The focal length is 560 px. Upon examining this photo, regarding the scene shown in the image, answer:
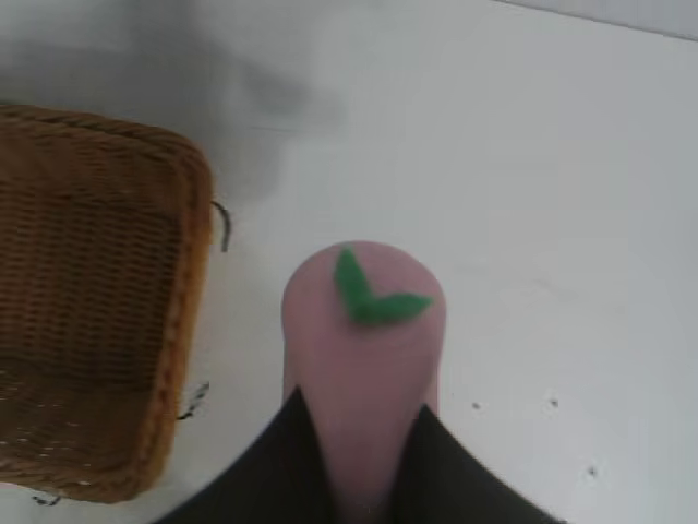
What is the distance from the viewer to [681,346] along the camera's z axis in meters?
0.32

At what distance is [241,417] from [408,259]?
0.13 metres

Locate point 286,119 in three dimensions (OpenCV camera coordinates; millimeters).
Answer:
(-41, -80, 345)

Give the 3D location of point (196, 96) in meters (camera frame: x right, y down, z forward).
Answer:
(-0.097, -0.095, 0.349)

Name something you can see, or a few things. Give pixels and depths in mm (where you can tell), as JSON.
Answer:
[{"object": "orange-brown wicker basket", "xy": [99, 296], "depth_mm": 328}, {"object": "peach", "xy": [365, 361]}]

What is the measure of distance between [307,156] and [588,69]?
0.588 feet

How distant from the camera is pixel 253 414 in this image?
1.072ft

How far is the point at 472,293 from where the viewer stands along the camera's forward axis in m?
0.33

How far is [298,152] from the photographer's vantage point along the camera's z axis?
34.3 centimetres

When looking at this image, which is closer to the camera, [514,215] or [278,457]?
[278,457]

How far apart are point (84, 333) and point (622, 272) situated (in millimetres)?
313

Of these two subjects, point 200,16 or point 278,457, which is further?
point 200,16

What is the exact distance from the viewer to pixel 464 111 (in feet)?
1.12

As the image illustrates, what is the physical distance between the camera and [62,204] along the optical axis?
334 mm

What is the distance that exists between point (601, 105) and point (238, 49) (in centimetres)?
22.5

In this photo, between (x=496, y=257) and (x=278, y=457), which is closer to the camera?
(x=278, y=457)

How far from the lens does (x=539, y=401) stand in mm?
320

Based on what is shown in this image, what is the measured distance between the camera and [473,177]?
0.34 metres
